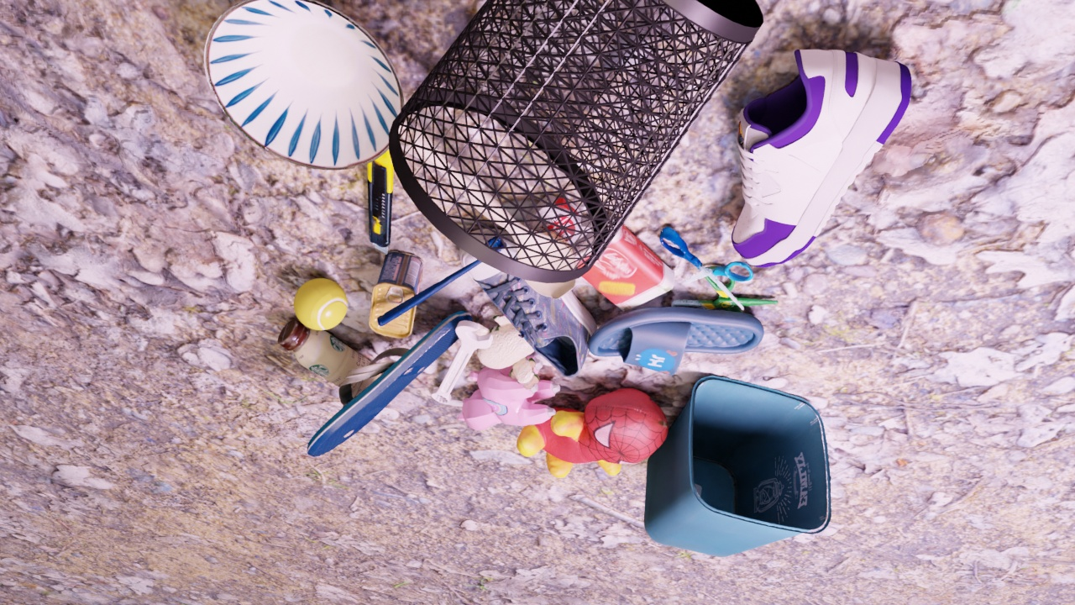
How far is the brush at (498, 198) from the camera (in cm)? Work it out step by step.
Edge pixels: (421, 109), (581, 269)
True size across the line of sight ≈ 22.5 cm
Apparent size = sqrt((581 - 421)^2 + (269 - 109)^2) = 226 px
Focal length ≈ 770 px
Distance from the camera = focal length * true size / apparent size = 770 * 22.5 / 226 = 76.7 cm
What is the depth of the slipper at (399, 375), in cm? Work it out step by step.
Edge pixels: (309, 455), (470, 315)
True size across the line of sight ≈ 27.8 cm
Apparent size = sqrt((470 - 309)^2 + (455 - 315)^2) = 213 px
Distance from the camera = focal length * true size / apparent size = 770 * 27.8 / 213 = 100.5 cm
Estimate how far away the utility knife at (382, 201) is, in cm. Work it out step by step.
Edge pixels: (385, 151), (384, 252)
True size across the line of sight ≈ 11.2 cm
Apparent size = sqrt((385 - 384)^2 + (252 - 151)^2) = 101 px
Distance from the camera = focal length * true size / apparent size = 770 * 11.2 / 101 = 85.4 cm
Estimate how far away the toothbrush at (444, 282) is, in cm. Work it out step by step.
Edge pixels: (378, 324), (502, 239)
True size across the line of sight ≈ 17.0 cm
Apparent size = sqrt((502 - 378)^2 + (324 - 239)^2) = 150 px
Distance from the camera = focal length * true size / apparent size = 770 * 17.0 / 150 = 87.3 cm
